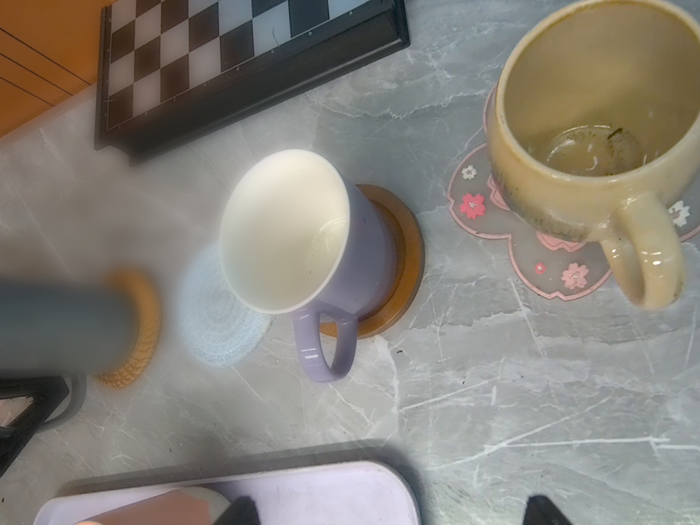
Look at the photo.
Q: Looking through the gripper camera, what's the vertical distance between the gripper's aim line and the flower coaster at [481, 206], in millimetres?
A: 9 mm up.
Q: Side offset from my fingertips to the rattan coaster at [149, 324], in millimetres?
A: 215 mm to the left.
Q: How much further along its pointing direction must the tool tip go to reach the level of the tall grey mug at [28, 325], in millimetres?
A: Approximately 191 mm.
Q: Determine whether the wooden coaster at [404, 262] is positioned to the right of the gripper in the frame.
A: Yes.
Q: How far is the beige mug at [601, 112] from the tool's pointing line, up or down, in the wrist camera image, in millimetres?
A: 66 mm up.
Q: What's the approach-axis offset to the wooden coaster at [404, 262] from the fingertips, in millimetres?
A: Approximately 196 mm.
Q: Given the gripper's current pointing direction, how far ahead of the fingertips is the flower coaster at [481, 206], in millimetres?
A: Approximately 208 mm.
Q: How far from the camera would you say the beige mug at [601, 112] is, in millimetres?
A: Approximately 241 mm.
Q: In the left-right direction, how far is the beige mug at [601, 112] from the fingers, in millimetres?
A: 130 mm to the right.
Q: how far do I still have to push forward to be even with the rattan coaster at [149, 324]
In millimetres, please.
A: Approximately 255 mm.
